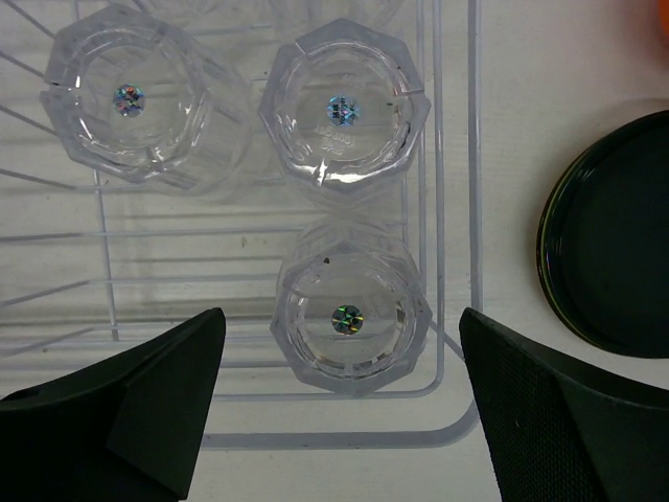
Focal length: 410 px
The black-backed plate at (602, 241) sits 8 in from the gripper's fingertips.
